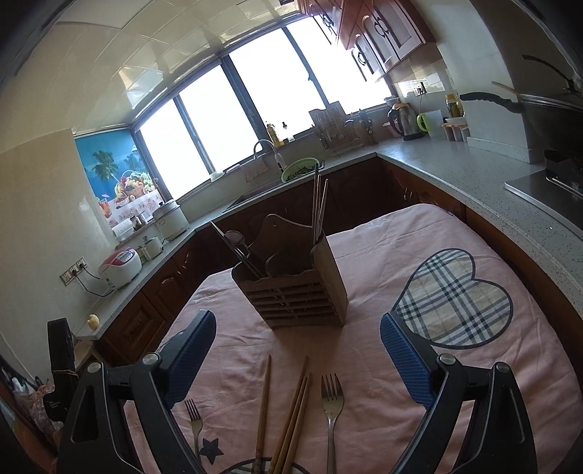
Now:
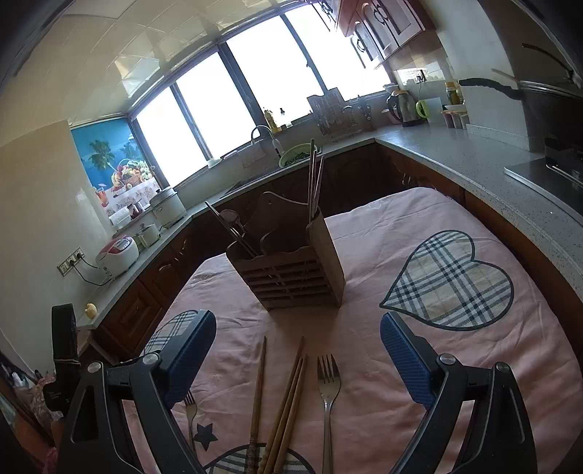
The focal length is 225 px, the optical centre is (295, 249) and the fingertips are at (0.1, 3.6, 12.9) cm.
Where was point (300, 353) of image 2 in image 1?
[305, 372]
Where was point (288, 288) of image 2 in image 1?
[292, 308]
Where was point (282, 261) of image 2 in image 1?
[287, 283]
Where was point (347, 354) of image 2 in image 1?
[349, 373]
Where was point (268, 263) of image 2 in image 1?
[273, 285]
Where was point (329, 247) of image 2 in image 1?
[333, 268]
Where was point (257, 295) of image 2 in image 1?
[262, 315]
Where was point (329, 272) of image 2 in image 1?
[333, 293]
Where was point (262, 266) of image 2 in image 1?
[267, 287]
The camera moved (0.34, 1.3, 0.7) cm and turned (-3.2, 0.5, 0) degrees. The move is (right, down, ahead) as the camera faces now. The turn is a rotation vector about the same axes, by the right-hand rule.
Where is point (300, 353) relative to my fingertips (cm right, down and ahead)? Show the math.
In image 1: (305, 372)
Lens distortion: too large to triangulate
Depth ≈ 26.7 cm
Right of the camera ≈ 0.6 cm
Down from the camera ≈ 13.4 cm
From the fingertips = (right, down, depth) − fingertips = (0.6, 13.4, 26.7) − (0.1, 3.6, 12.9) = (0.5, 9.8, 13.8) cm
Between the fingers? no
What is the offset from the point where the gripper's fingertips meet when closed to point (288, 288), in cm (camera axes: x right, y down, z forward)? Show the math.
In image 1: (292, 308)
Lens distortion: small
Corrected for the turn = (292, 308) rotated by (3.2, -0.5, 0) degrees = (290, 295)
Shift in y = 295 − 288 = 7 px, too small to triangulate
Depth ≈ 31.9 cm
Right of the camera = (x − centre x) × depth ÷ focal length = (288 − 295) × 31.9 ÷ 225 = -1.0 cm
Down from the camera = (y − centre y) × depth ÷ focal length = (288 − 249) × 31.9 ÷ 225 = 5.5 cm
From the fingertips = (right, down, depth) − fingertips = (-1.0, 5.5, 31.9) − (0.1, 3.6, 12.9) = (-1.1, 1.9, 19.0) cm
Between the fingers? no
